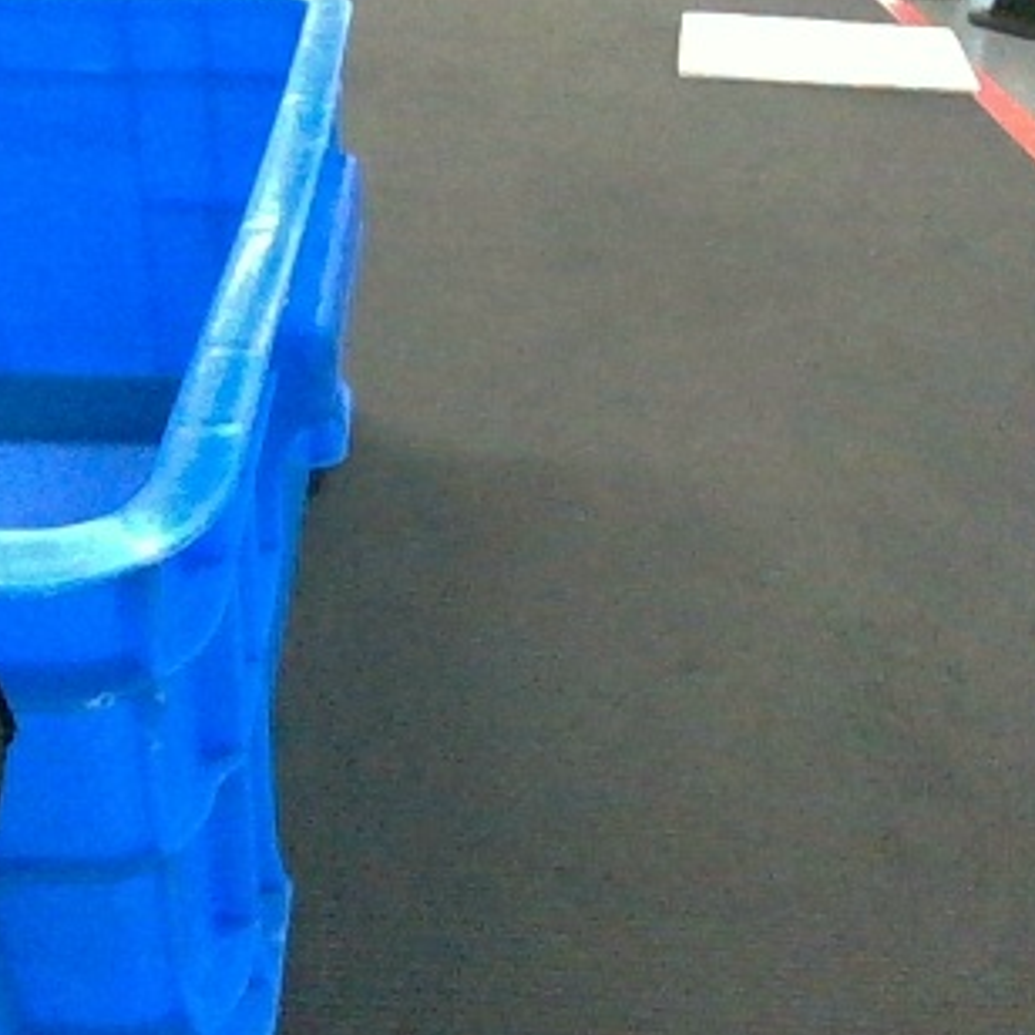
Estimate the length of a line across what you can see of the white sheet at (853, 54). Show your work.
Physical size ≈ 21.3 cm
Edges: (681, 44), (969, 62)
Size in the image = sqrt((969 - 681)^2 + (62 - 44)^2) = 289 px
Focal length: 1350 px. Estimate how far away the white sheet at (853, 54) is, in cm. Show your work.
Distance from the camera = focal length * physical size / size in the image = 1350 * 21.3 / 289 = 99.5 cm
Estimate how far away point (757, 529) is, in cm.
49.5
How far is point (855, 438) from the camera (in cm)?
55.4
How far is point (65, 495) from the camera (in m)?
0.478
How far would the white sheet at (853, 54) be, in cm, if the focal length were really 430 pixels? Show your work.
Distance from the camera = focal length * physical size / size in the image = 430 * 21.3 / 289 = 31.7 cm
